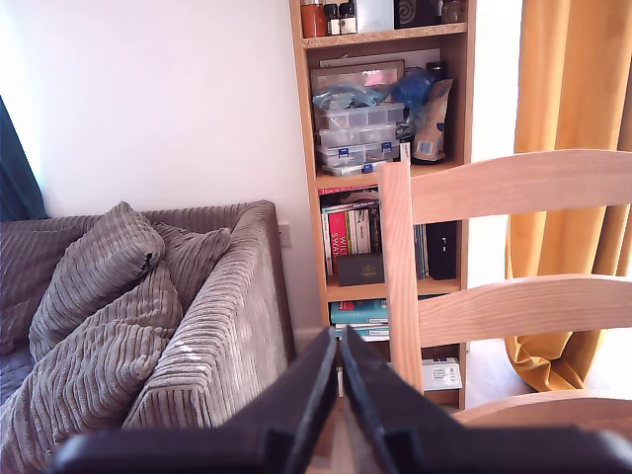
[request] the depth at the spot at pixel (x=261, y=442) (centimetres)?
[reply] 5.6 cm.
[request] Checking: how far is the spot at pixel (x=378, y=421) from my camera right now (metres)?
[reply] 0.081 m.
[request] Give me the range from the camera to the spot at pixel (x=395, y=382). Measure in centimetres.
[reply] 9.5 cm.
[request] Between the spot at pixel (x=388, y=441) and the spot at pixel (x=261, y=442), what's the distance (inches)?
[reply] 1.0 in.
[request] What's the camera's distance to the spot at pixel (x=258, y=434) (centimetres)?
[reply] 5.8 cm.
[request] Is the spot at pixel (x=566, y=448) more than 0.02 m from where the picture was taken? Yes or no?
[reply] Yes.
